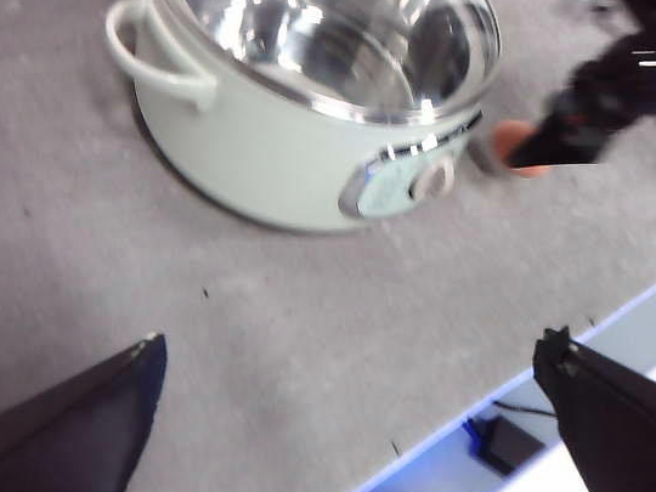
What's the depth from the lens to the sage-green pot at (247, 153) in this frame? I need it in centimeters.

33.3 cm from the camera.

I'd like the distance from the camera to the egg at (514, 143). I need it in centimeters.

Maybe 48.0 cm.

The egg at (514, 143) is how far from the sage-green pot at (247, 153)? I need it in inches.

About 10.3 in.

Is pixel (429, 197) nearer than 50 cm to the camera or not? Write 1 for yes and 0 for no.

1

